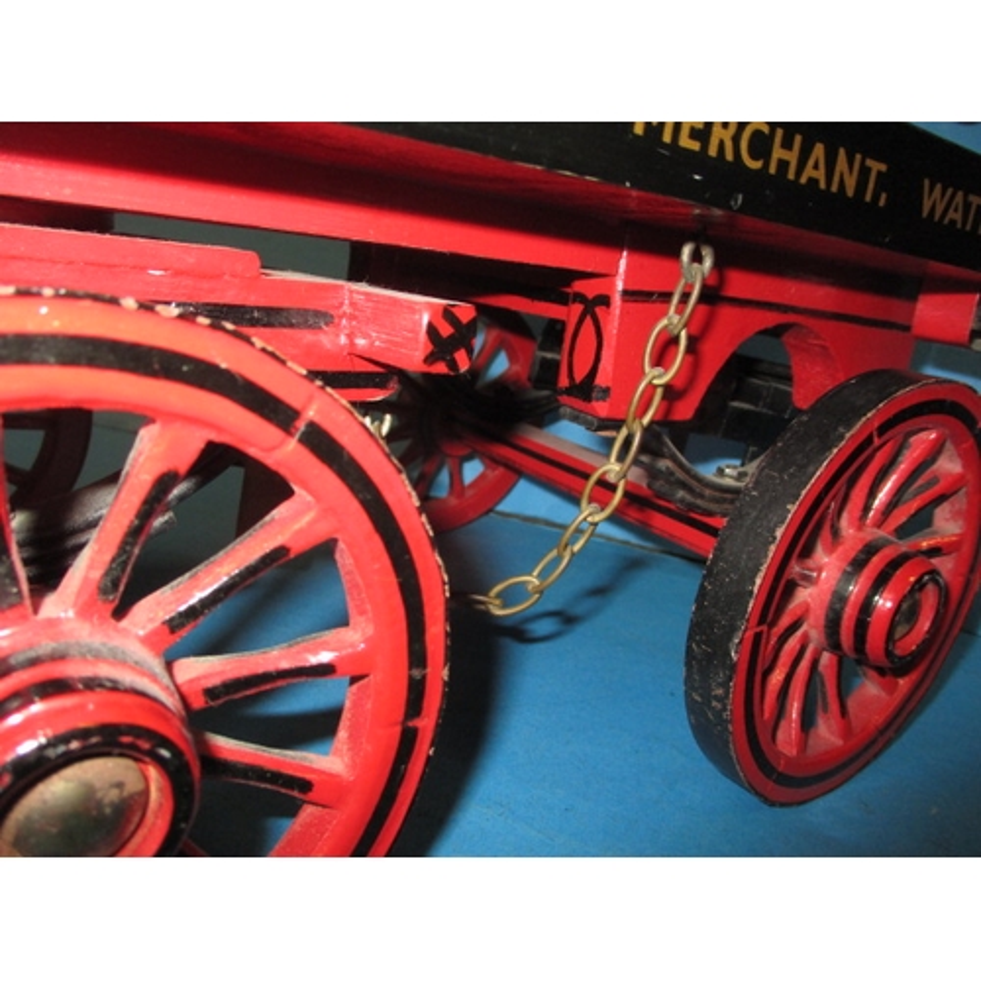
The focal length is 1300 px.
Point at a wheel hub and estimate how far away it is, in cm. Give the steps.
Position in the image: (881, 603)
Edges: (868, 536), (893, 670)
Span in pixels = √((893 - 868)² + (670 - 536)²) = 136 px
Actual span ≈ 3.6 cm
Distance = focal length × actual span / span in pixels = 1300 × 3.6 / 136 = 34.4 cm
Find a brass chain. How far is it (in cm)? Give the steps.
Position in the image: (620, 442)
Edges: (511, 615), (711, 250)
Span in pixels = √((711 - 511)² + (615 - 250)²) = 416 px
Actual span ≈ 10.2 cm
Distance = focal length × actual span / span in pixels = 1300 × 10.2 / 416 = 31.9 cm
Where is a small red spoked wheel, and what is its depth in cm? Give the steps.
Position in the image: (440, 418)
Edges: (430, 522), (509, 318)
Span in pixels = √((509 - 430)² + (522 - 318)²) = 219 px
Actual span ≈ 9.3 cm
Distance = focal length × actual span / span in pixels = 1300 × 9.3 / 219 = 55.2 cm
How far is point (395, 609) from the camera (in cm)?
26.4
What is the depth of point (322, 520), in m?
0.256
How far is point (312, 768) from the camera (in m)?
0.266
